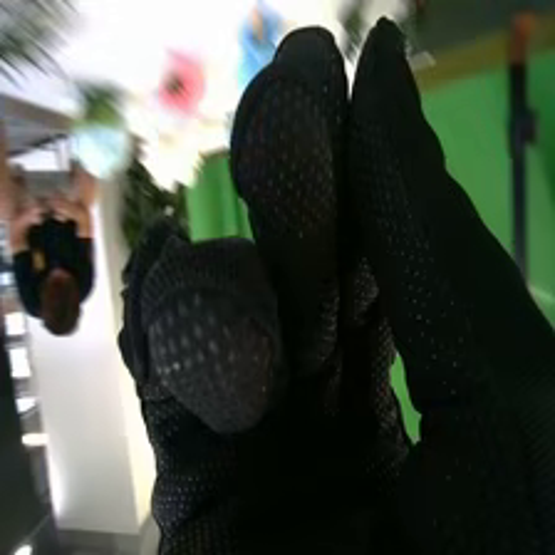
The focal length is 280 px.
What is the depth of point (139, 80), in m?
0.233
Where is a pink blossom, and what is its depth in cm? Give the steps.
Pixel: (184, 80)
Endpoints: (165, 77), (202, 89)
Size in the image = √((202 − 165)² + (89 − 77)²) = 39 px
Physical size ≈ 3.1 cm
Depth = focal length × physical size ÷ size in the image = 280 × 3.1 ÷ 39 = 22.3 cm
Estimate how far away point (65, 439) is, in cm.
318.2
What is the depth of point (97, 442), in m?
3.112
